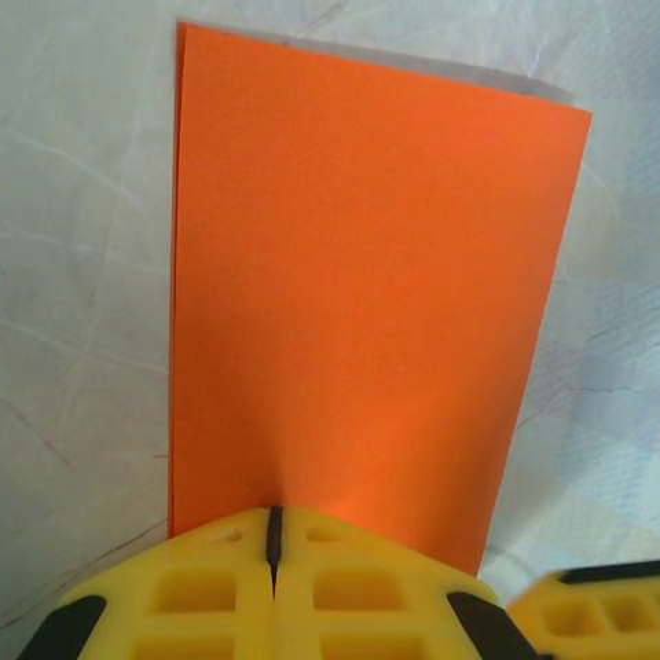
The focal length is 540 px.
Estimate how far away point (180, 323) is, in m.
0.061
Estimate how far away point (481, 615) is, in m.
0.059
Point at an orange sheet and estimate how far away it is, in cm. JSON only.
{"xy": [371, 212], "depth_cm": 7.8}
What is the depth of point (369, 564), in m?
0.071
